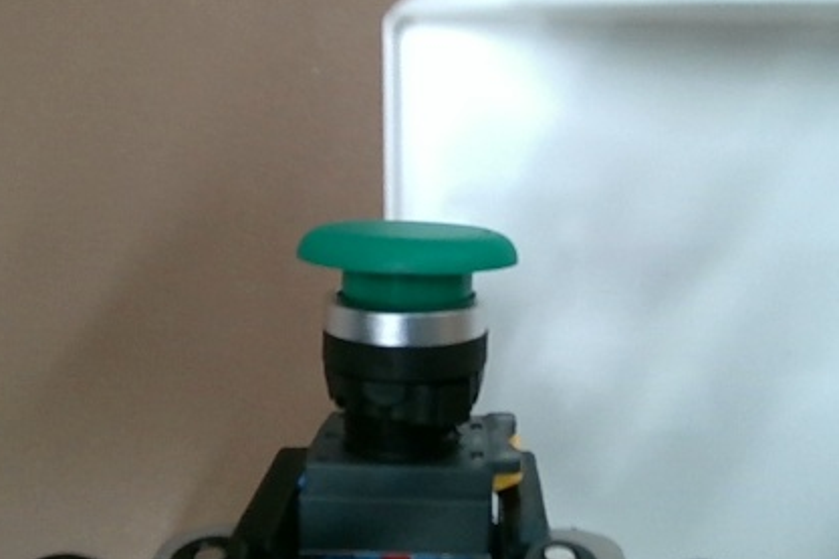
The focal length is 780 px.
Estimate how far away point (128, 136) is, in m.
0.309
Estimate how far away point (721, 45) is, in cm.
23.2
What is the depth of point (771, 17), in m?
0.228
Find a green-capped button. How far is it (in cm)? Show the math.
Location: (404, 265)
Opposite edges: (329, 266), (503, 266)
Size in pixels = 503 - 329 = 174 px
True size: about 3.0 cm
Depth = focal length * true size / size in pixels = 780 * 3.0 / 174 = 13.4 cm
